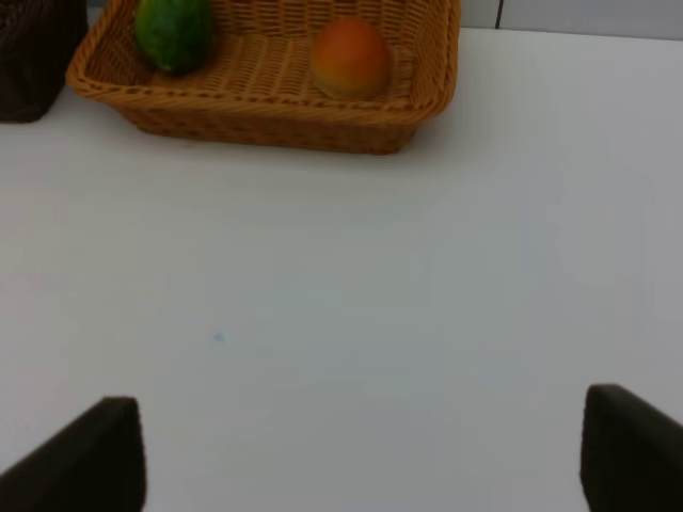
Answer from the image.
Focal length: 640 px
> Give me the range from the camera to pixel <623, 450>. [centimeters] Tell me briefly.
Looks like 10.9 cm.
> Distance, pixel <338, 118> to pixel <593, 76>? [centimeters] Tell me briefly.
Just about 26.0 cm.
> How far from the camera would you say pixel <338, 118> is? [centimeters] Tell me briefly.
It's 46.2 cm away.
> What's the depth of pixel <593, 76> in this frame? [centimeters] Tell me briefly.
Roughly 57.6 cm from the viewpoint.
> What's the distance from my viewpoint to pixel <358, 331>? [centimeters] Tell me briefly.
I'd say 42.3 cm.
